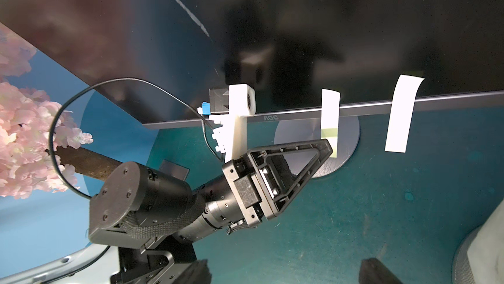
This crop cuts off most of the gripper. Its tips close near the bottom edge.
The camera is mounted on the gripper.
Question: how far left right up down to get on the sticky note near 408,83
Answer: The move is 4.7 inches to the right and 2.6 inches up.

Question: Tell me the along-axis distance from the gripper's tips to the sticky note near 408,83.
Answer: 5.3 inches.

